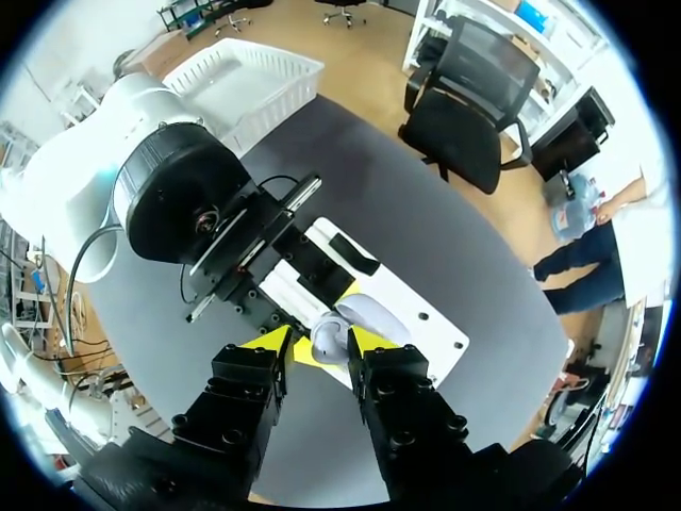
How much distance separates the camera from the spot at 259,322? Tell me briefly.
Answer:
From the viewpoint of this photo, the spot at 259,322 is 13.2 centimeters away.
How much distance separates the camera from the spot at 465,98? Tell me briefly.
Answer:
From the viewpoint of this photo, the spot at 465,98 is 77.4 centimeters away.
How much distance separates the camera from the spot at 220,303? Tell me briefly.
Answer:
From the viewpoint of this photo, the spot at 220,303 is 29.2 centimeters away.
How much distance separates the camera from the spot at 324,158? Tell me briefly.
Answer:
From the viewpoint of this photo, the spot at 324,158 is 33.8 centimeters away.
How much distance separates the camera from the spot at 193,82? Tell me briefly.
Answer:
From the viewpoint of this photo, the spot at 193,82 is 36.8 centimeters away.
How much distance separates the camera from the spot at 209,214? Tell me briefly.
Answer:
From the viewpoint of this photo, the spot at 209,214 is 9.9 centimeters away.
